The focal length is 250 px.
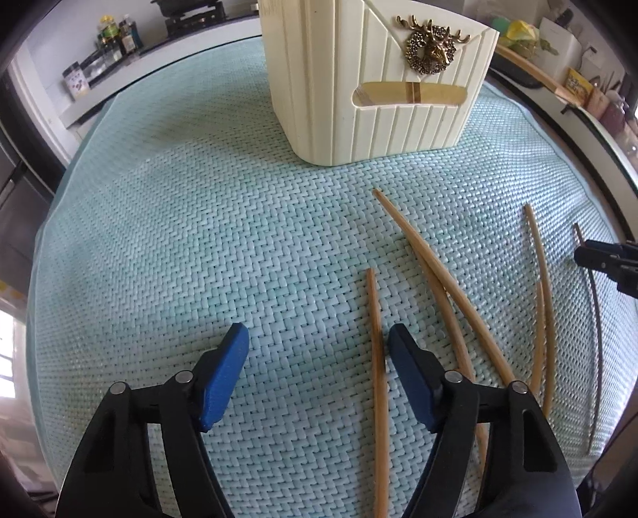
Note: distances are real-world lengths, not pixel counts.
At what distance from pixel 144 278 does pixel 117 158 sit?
19.6 centimetres

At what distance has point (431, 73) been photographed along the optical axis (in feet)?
0.358

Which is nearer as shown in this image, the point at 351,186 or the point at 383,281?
the point at 383,281

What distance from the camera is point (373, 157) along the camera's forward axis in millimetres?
174

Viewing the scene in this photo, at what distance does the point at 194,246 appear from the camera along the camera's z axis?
5.83 inches

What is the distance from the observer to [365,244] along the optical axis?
146 mm

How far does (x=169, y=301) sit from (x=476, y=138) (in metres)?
0.313

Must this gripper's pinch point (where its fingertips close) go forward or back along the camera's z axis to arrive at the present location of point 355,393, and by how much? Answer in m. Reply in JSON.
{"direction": "back", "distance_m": 0.020}

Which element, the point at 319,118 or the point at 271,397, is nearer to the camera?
the point at 271,397

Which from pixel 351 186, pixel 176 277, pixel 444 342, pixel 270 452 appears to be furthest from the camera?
pixel 351 186

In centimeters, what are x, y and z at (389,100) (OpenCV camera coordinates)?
(4.7, -10.6, 12.9)

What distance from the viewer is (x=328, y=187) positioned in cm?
16.5

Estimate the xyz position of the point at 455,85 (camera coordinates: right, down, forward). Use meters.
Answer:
(0.100, -0.128, 0.121)

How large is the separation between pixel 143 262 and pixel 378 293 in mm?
158

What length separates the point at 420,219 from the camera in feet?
0.495

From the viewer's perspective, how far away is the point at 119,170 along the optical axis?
192 mm

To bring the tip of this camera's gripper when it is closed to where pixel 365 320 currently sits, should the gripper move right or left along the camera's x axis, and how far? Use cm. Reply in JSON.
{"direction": "right", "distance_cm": 2.6}

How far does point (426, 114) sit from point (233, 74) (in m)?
0.303

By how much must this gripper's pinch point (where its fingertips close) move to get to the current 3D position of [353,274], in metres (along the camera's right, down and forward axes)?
(0.021, -0.029, 0.007)

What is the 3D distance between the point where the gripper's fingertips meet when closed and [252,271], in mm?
49

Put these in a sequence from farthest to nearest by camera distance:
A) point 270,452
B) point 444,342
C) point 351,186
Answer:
point 351,186
point 444,342
point 270,452

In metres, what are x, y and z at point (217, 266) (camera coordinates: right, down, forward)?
(-0.060, 0.002, 0.141)

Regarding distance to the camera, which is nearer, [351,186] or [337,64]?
[337,64]

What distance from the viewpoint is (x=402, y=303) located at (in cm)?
12.9

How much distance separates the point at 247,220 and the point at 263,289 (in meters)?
0.050

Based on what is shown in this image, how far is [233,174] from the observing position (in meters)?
0.174

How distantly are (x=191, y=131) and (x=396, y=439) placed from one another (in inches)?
12.06
